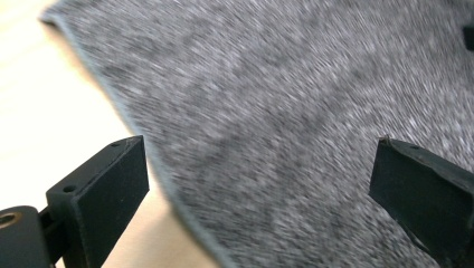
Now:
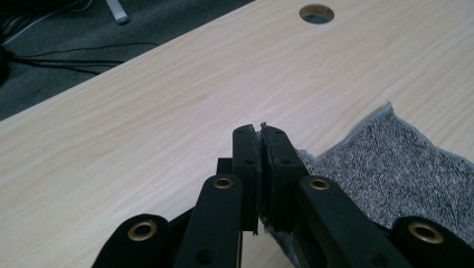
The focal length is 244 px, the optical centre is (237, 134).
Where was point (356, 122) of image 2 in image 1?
out of view
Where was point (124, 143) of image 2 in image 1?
out of view
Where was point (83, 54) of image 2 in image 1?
out of view
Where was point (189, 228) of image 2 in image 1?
on the gripper
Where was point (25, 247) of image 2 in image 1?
out of view
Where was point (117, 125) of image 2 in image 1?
out of view
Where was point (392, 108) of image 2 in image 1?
out of view
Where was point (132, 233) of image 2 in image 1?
on the gripper
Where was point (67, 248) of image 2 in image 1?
out of view
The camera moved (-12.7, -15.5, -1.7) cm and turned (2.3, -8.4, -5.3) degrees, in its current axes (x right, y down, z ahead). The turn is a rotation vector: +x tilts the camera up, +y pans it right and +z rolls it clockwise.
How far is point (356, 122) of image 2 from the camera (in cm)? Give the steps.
In image 1: out of view, so can't triangulate
Depth ≈ 25.3 cm
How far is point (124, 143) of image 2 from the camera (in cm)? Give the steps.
In image 1: out of view, so can't triangulate
Depth ≈ 25.4 cm
